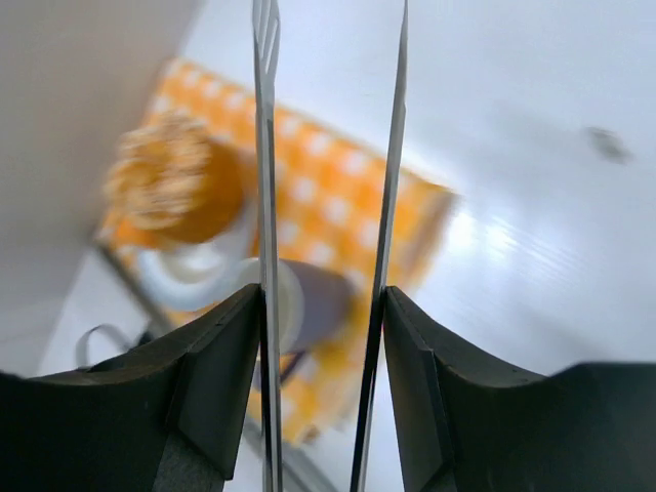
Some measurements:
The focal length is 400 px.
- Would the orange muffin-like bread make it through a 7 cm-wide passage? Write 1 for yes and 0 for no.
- 0
